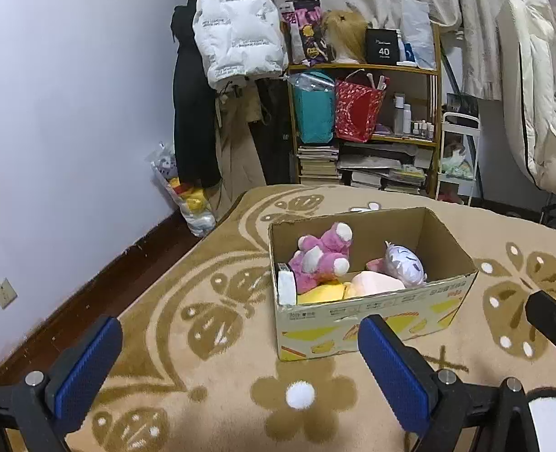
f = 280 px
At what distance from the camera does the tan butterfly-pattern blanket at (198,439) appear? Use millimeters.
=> Around 219 millimeters
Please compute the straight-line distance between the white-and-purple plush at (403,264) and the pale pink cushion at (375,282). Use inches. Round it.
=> Around 2 inches
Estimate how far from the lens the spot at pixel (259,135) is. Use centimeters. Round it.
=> Around 128 centimeters
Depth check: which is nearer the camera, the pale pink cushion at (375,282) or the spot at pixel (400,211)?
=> The pale pink cushion at (375,282)
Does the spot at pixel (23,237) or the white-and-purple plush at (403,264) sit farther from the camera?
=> The spot at pixel (23,237)
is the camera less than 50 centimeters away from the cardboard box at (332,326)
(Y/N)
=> Y
